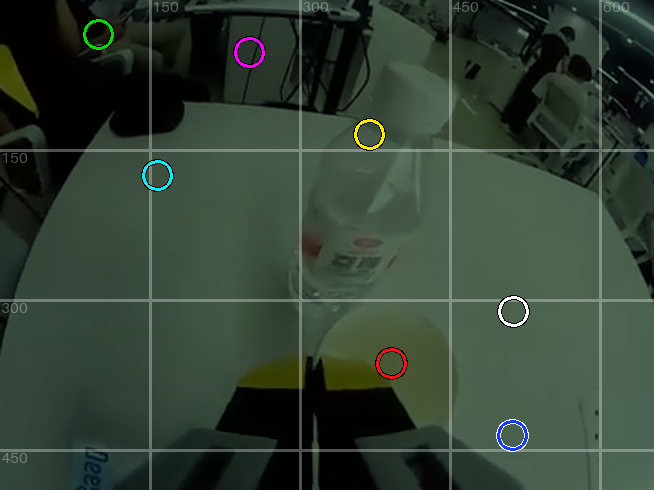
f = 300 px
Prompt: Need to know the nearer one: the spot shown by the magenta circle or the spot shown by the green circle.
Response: The spot shown by the green circle is closer.

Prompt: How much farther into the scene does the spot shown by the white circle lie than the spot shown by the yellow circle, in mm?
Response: Roughly 157 mm.

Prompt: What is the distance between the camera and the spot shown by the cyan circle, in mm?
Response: Around 262 mm.

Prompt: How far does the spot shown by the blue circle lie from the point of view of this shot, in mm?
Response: I'd estimate 189 mm.

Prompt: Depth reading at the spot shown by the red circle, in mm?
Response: Maybe 119 mm.

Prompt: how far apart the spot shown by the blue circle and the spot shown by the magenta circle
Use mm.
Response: Estimated: 1873 mm.

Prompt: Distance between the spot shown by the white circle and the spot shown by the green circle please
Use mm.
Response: About 1866 mm apart.

